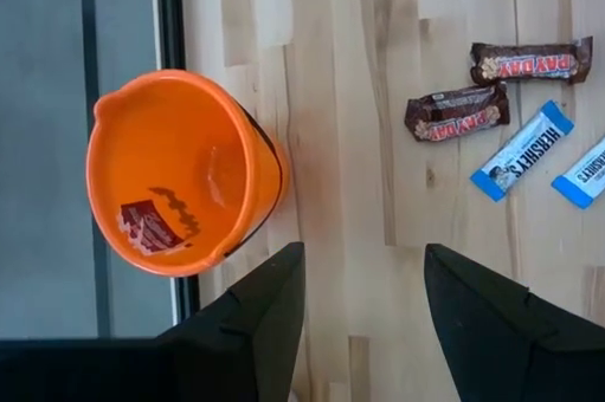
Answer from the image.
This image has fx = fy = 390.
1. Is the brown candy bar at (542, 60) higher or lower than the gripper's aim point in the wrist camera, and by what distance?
up: 5.1 centimetres
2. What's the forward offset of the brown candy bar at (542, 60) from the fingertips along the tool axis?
24.8 centimetres
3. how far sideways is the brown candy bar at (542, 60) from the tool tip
right: 16.9 centimetres
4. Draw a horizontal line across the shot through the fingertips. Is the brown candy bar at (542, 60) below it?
no
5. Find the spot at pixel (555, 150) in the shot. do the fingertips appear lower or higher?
lower
